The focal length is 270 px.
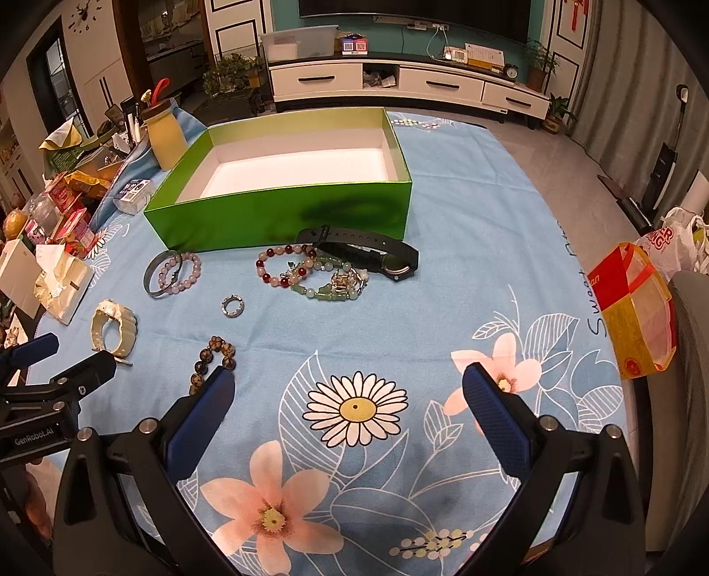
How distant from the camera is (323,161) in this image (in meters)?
0.37

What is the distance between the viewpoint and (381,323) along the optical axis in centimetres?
22.6

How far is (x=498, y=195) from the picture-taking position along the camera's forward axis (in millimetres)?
325

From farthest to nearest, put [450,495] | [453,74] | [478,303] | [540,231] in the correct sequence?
[453,74], [540,231], [478,303], [450,495]

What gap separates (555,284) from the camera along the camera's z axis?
242 millimetres

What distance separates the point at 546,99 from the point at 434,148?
1.99 m

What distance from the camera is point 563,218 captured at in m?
0.98

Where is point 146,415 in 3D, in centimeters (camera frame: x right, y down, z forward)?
(-18.3, 11.5, 17.4)

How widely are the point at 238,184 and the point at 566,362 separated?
45.3 cm

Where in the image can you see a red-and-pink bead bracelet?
[270, 270]

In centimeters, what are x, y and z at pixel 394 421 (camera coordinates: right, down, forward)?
(3.2, 9.7, 18.1)

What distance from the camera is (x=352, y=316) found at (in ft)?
0.76

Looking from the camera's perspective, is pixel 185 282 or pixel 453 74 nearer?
pixel 185 282

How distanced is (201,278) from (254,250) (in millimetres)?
64

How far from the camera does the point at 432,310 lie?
23.1cm

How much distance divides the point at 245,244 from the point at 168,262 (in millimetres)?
103

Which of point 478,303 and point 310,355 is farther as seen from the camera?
point 478,303

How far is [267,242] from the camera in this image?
0.891 feet
